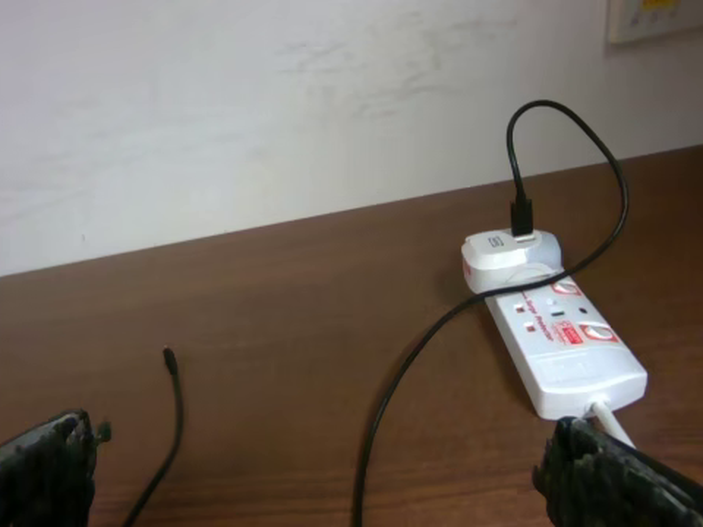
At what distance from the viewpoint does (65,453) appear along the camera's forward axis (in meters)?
0.081

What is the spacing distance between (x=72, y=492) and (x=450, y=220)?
1.637 feet

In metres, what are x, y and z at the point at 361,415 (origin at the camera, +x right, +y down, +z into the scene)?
(0.006, 0.103, 0.324)

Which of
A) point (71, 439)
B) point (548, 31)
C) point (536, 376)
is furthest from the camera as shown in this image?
point (548, 31)

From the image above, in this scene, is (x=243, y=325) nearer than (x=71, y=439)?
No

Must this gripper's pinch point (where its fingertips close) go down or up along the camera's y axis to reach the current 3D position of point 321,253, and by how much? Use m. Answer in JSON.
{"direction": "up", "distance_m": 0.045}

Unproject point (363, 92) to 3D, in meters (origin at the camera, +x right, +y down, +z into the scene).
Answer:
(0.014, -0.200, 0.557)

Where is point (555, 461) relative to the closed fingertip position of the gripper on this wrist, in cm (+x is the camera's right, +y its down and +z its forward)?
(4.5, 0.4, 0.0)

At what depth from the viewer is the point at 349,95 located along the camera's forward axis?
55.7cm

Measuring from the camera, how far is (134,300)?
20.29 inches

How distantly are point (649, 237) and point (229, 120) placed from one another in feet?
1.508

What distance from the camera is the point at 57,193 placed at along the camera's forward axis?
1.954ft

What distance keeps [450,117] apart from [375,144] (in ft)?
0.307

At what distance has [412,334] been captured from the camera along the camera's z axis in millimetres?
387

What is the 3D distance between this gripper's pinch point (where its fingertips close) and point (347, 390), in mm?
258

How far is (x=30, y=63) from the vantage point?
520mm

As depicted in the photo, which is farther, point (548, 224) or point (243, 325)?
point (548, 224)

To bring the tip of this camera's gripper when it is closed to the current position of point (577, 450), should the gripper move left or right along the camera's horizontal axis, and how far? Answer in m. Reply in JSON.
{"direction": "right", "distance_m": 0.046}

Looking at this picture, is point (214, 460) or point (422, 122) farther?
point (422, 122)

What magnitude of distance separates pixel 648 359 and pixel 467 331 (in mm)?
119

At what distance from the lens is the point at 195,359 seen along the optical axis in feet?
1.335

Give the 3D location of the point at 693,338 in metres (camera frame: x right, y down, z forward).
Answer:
(0.232, 0.051, 0.333)

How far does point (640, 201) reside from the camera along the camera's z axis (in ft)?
1.675

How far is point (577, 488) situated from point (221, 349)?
14.28 inches

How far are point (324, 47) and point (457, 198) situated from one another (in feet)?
0.778

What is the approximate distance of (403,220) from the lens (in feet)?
1.865

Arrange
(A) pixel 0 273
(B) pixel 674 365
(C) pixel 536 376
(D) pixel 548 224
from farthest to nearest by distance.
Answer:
(A) pixel 0 273 → (D) pixel 548 224 → (B) pixel 674 365 → (C) pixel 536 376
